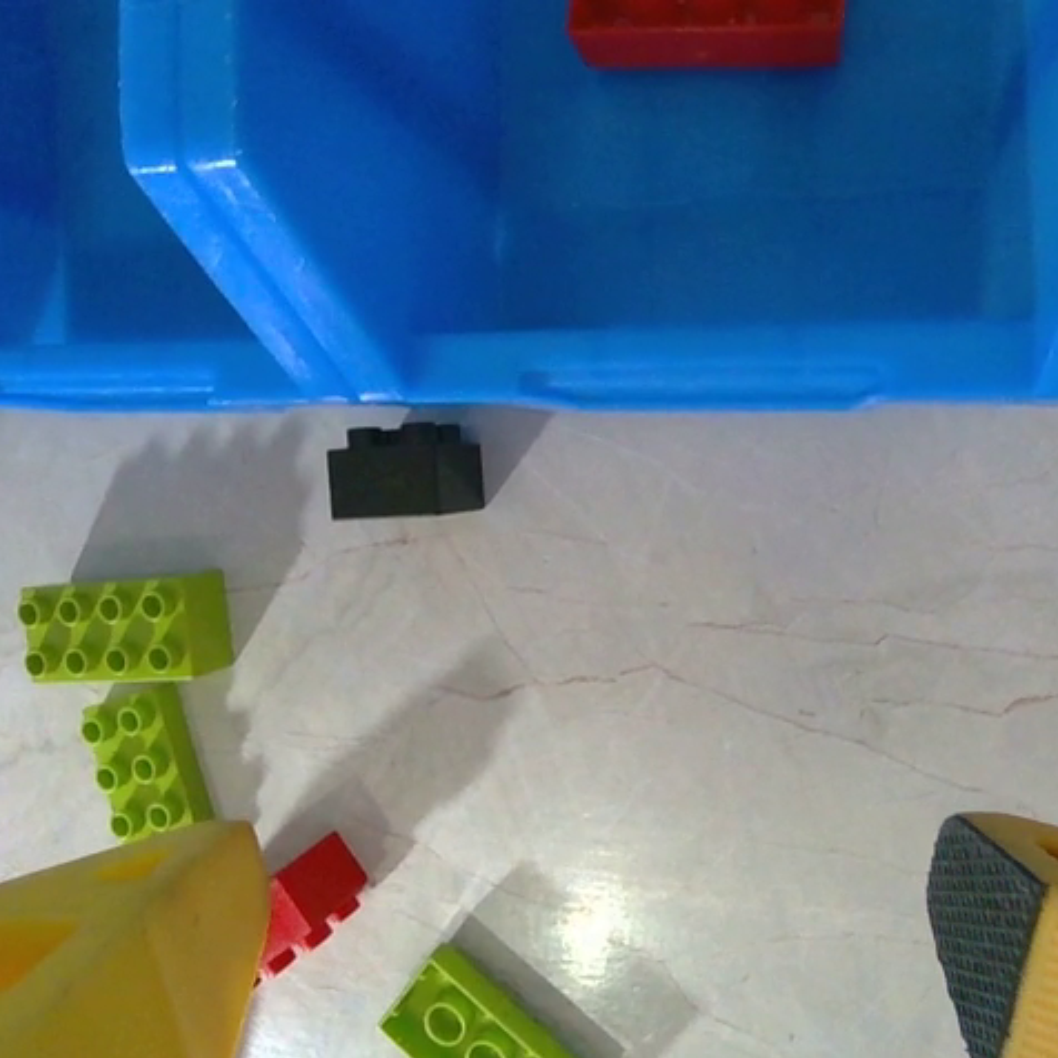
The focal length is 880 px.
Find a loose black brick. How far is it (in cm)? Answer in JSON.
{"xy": [405, 474], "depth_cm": 22.5}
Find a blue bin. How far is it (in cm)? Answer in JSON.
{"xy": [730, 367], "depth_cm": 17.7}
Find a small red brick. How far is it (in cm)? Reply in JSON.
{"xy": [318, 896], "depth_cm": 25.4}
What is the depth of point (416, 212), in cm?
19.5
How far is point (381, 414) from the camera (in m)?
0.259
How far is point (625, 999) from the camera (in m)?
0.254
